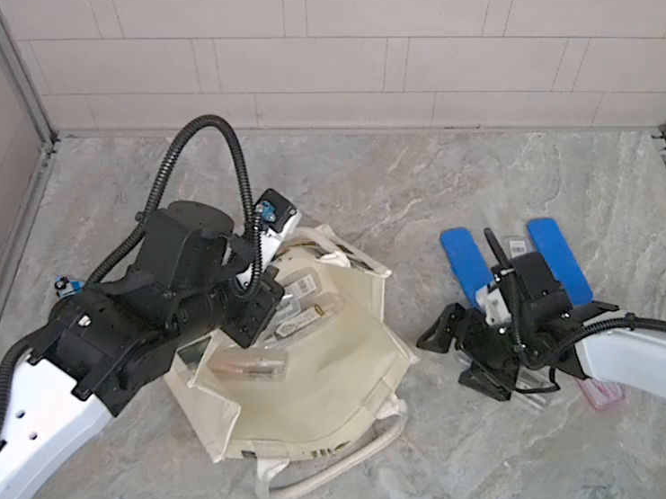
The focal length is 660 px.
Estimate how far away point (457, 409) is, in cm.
88.6
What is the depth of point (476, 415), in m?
0.882
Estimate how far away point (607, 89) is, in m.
1.186
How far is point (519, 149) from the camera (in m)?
1.193
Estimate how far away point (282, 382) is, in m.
0.868
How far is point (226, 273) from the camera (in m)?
0.612
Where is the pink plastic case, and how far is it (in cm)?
(598, 393), 88.1 cm
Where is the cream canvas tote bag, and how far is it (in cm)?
(316, 398), 83.2 cm
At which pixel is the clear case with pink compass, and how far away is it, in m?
(229, 365), 0.882 m
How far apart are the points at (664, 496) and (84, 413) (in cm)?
72.6
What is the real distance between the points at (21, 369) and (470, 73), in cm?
89.2
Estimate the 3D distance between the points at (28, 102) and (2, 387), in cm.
83.1
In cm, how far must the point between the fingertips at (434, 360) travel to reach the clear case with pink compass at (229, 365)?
27.7
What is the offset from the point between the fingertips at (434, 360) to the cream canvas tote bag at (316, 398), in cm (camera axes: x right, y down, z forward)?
-15.8, 2.9, -6.9
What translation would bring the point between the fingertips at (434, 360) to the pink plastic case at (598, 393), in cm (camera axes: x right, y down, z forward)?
21.5, 3.8, -2.0
